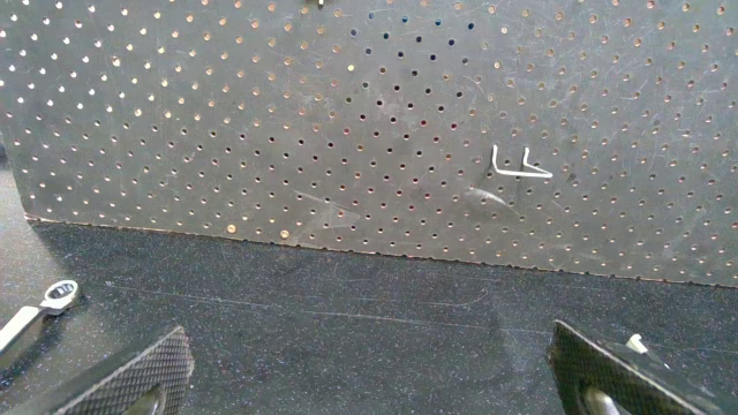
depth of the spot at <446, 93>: It's 31 cm away.
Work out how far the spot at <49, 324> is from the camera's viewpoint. 27 cm.
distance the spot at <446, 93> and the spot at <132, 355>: approx 29 cm
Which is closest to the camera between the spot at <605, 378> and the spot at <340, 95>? Looks like the spot at <605, 378>.
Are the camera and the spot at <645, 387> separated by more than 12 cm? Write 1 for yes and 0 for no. 0
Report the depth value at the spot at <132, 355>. The depth is 8 cm.
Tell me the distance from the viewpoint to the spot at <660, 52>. 29 cm or so.
